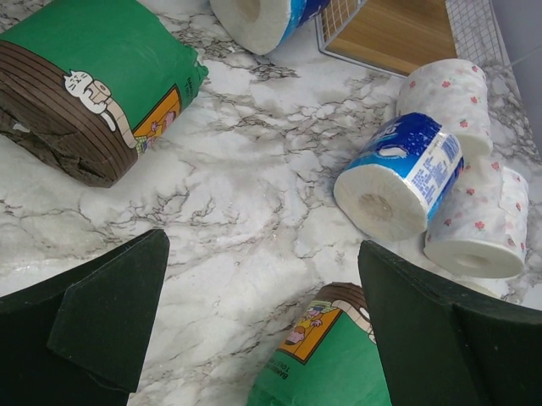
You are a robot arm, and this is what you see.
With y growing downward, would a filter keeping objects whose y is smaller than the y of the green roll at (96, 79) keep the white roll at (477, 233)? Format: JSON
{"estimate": "no"}

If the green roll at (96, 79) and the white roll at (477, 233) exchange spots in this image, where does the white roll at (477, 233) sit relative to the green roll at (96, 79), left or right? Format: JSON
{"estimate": "left"}

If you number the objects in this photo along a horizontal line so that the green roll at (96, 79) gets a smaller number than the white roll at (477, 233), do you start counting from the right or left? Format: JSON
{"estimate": "left"}

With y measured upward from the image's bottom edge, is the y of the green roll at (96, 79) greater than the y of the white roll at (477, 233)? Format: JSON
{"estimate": "yes"}

